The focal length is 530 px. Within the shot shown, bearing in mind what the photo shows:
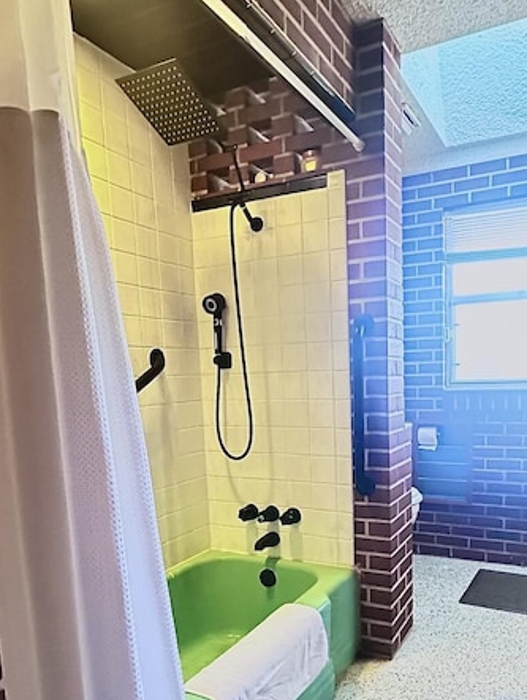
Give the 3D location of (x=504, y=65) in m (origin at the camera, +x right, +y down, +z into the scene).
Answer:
(1.11, -1.25, 2.57)

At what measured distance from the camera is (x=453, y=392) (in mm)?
3298

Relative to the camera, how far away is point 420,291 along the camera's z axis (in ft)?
11.3

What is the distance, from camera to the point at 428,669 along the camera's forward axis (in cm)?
193

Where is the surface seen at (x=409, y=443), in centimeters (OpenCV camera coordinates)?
(67, 44, 233)

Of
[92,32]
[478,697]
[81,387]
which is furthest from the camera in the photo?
[92,32]

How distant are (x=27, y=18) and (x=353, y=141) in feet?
4.94

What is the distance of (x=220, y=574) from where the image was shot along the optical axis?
233 cm

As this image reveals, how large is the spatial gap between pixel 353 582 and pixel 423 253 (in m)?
2.17

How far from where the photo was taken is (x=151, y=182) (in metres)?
2.40

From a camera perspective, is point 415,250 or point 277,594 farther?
point 415,250

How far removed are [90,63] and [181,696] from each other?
2.06 metres

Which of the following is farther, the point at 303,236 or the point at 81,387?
the point at 303,236

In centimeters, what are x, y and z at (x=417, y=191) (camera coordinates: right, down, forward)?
(99, -94, 347)

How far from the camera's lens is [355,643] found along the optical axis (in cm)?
205

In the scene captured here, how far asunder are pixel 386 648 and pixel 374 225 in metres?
1.75

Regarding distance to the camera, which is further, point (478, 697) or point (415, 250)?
point (415, 250)

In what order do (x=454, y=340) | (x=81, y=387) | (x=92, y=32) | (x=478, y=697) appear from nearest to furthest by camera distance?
1. (x=81, y=387)
2. (x=478, y=697)
3. (x=92, y=32)
4. (x=454, y=340)

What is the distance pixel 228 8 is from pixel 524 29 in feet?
4.83

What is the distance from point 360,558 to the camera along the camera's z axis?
6.94 ft

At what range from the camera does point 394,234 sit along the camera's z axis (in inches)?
88.1

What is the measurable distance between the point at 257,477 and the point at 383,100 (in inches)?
63.6

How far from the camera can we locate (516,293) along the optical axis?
3157 millimetres
